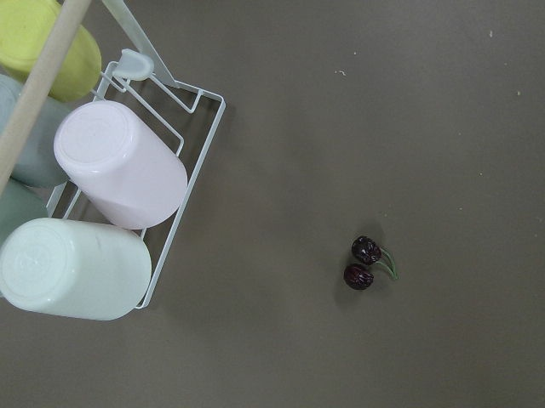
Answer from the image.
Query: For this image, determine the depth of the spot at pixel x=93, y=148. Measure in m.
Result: 0.246 m from the camera.
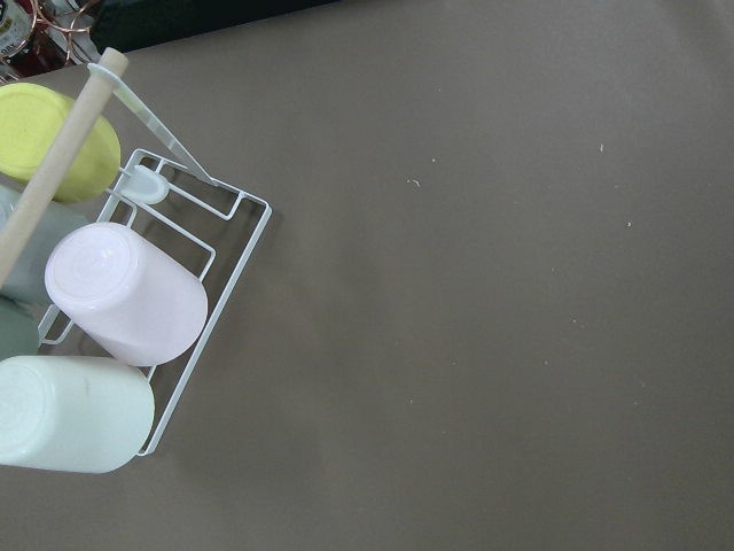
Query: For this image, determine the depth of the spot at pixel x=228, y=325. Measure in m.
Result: 0.443 m from the camera.
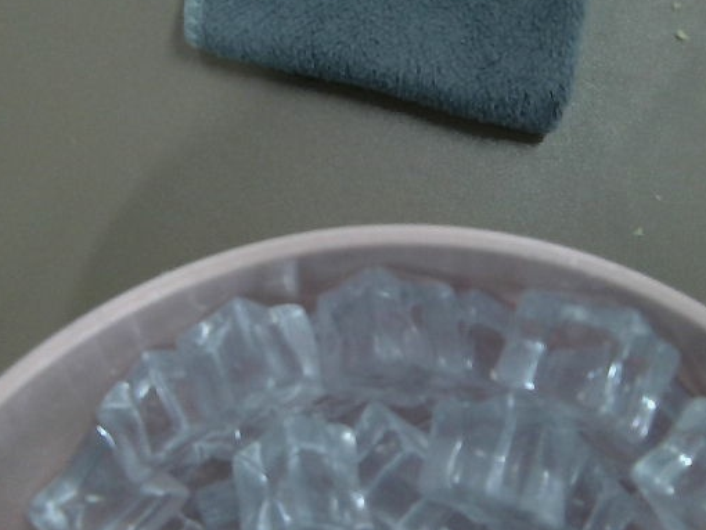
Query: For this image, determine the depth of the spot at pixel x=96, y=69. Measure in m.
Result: 0.204 m from the camera.
